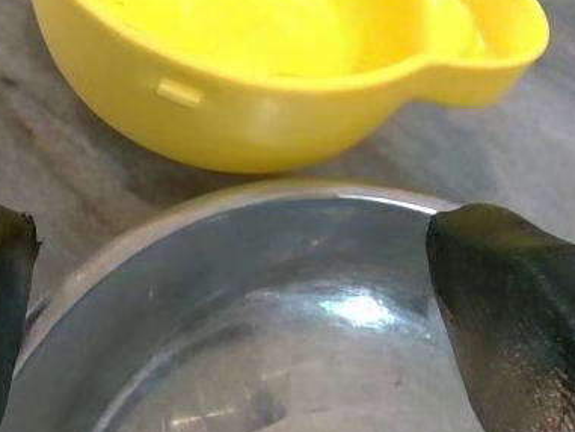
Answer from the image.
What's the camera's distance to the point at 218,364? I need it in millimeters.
129 mm

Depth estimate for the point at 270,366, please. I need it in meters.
0.133 m

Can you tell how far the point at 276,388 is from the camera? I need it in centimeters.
13.1 cm

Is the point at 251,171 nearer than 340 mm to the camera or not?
Yes

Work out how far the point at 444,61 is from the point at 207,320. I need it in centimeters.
7.1 cm

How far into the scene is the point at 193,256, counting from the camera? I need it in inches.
5.1 in

